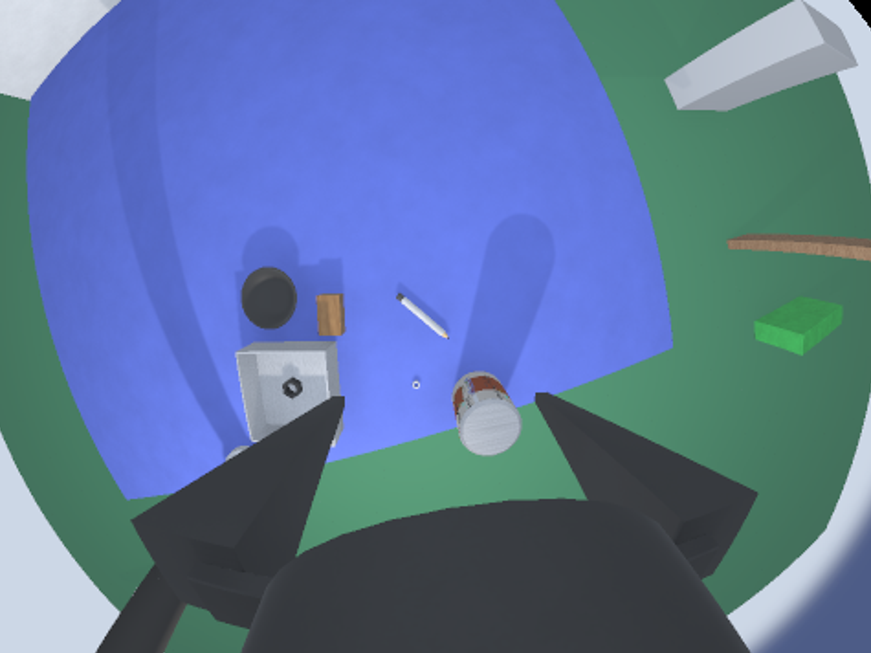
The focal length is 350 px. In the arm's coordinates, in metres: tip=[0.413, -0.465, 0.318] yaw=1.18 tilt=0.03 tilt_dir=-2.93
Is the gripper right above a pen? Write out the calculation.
Pen: pixel (422, 316)
Spot straight below the gripper: (430, 312)
Error right in the image ≈ -0.010 m
Error up in the image ≈ -0.003 m
Image right, in the arm's axes = (cos(yaw), sin(yaw)) = (cos(1.18), sin(1.18)) = (0.381, 0.925)
Image up, in the arm's axes = (-sin(yaw), cos(yaw)) = (-0.925, 0.381)
Move = error right * image right + error up * image up = -0.010 * (0.381, 0.925) + (-0.003) * (-0.925, 0.381) = (-0.001, -0.010) m
Goal = tip + move = (0.413, -0.465) + (-0.001, -0.010) = (0.412, -0.475) m
Length of the move = sqrt((-0.001)^2 + (-0.010)^2) = 0.010 m
Lined up (within 0.02 m)? 0.010 < 0.02, so yes
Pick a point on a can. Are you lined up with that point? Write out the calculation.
Can: pixel (485, 415)
Spot straight below the gripper: (430, 312)
Error right in the image ≈ 0.058 m
Error up in the image ≈ -0.098 m
Image right, in the arm's axes = (cos(yaw), sin(yaw)) = (cos(1.18), sin(1.18)) = (0.381, 0.925)
Image up, in the arm's axes = (-sin(yaw), cos(yaw)) = (-0.925, 0.381)
Move = error right * image right + error up * image up = 0.058 * (0.381, 0.925) + (-0.098) * (-0.925, 0.381) = (0.113, 0.016) m
Goal = tip + move = (0.413, -0.465) + (0.113, 0.016) = (0.526, -0.449) m
Length of the move = sqrt(0.113^2 + 0.016^2) = 0.114 m
Lined up (within 0.02 m)? 0.114 >= 0.02, so no
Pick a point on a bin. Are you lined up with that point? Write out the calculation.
Bin: pixel (272, 378)
Spot straight below the gripper: (430, 312)
Error right in the image ≈ -0.234 m
Error up in the image ≈ -0.090 m
Image right, in the arm's axes = (cos(yaw), sin(yaw)) = (cos(1.18), sin(1.18)) = (0.381, 0.925)
Image up, in the arm's axes = (-sin(yaw), cos(yaw)) = (-0.925, 0.381)
Move = error right * image right + error up * image up = -0.234 * (0.381, 0.925) + (-0.090) * (-0.925, 0.381) = (-0.006, -0.251) m
Goal = tip + move = (0.413, -0.465) + (-0.006, -0.251) = (0.407, -0.716) m
Length of the move = sqrt((-0.006)^2 + (-0.251)^2) = 0.251 m
Lined up (within 0.02 m)? 0.251 >= 0.02, so no
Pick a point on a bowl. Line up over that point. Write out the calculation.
Bowl: pixel (268, 298)
Spot straight below the gripper: (430, 312)
Error right in the image ≈ -0.225 m
Error up in the image ≈ 0.029 m
Image right, in the arm's axes = (cos(yaw), sin(yaw)) = (cos(1.18), sin(1.18)) = (0.381, 0.925)
Image up, in the arm's axes = (-sin(yaw), cos(yaw)) = (-0.925, 0.381)
Move = error right * image right + error up * image up = -0.225 * (0.381, 0.925) + 0.029 * (-0.925, 0.381) = (-0.113, -0.197) m
Goal = tip + move = (0.413, -0.465) + (-0.113, -0.197) = (0.300, -0.662) m
Length of the move = sqrt((-0.113)^2 + (-0.197)^2) = 0.227 m
Already lined up (within 0.02 m)? 0.227 >= 0.02, so no
